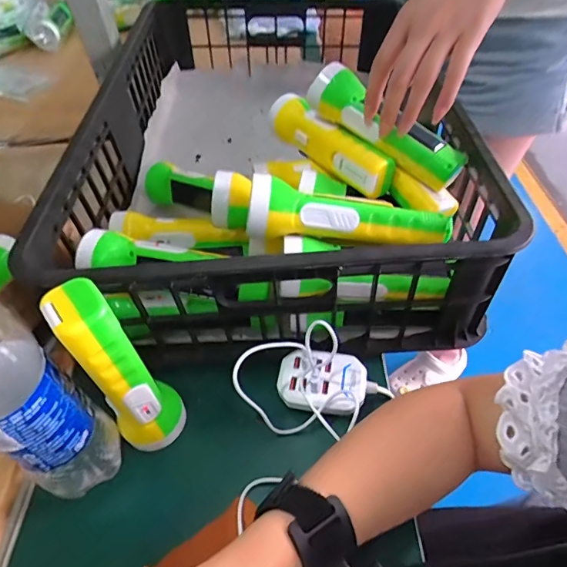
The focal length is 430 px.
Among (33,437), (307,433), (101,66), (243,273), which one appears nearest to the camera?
(33,437)

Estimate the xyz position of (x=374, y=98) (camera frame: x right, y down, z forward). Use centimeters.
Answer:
(8.6, -17.4, 40.0)

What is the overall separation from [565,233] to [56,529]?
210.1 cm

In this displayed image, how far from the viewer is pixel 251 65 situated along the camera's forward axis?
76.6cm

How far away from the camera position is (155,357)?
409 mm

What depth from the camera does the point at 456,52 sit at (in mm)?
354

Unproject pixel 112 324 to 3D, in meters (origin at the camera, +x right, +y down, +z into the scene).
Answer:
(-0.104, 0.025, 0.265)

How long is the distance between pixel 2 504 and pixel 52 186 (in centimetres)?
26.1

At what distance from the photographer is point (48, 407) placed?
0.872 ft

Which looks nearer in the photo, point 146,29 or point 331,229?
point 331,229

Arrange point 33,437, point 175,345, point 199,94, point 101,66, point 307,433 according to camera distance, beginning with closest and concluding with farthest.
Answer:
point 33,437 < point 307,433 < point 175,345 < point 101,66 < point 199,94

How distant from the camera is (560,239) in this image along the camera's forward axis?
6.181 ft

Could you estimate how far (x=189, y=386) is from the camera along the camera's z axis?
1.321ft

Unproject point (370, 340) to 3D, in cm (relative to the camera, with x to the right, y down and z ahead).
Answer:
(8.3, 5.4, 40.6)

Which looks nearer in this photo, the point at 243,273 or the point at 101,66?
the point at 243,273

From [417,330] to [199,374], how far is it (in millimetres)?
212

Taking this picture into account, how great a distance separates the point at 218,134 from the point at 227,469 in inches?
19.37

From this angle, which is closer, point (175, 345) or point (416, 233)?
point (416, 233)

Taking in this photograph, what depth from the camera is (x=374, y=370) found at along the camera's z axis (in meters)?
0.406

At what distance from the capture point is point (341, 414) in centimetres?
35.6

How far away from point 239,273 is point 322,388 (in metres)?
0.124

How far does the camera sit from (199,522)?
1.176ft

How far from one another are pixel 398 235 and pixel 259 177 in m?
0.124
